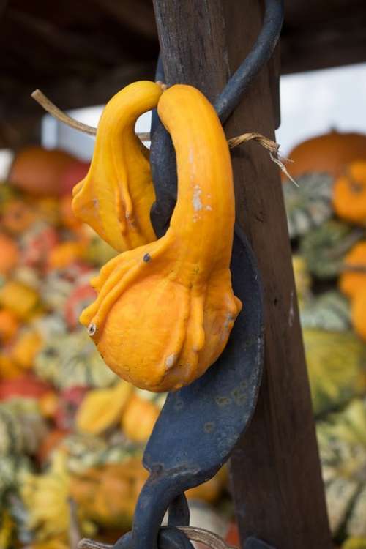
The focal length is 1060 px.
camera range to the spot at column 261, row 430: 92.9cm
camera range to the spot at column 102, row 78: 261.3cm
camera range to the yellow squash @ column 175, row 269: 76.3cm
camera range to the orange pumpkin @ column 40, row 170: 280.5cm
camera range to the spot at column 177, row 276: 76.4cm
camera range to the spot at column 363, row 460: 158.3cm
